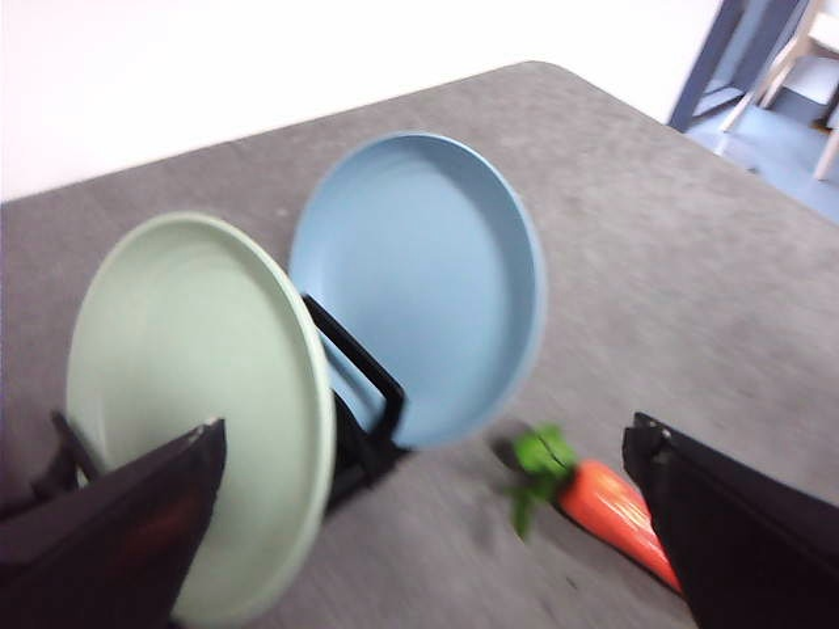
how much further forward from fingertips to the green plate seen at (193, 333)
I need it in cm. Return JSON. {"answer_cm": 19.5}
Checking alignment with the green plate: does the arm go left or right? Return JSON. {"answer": "left"}
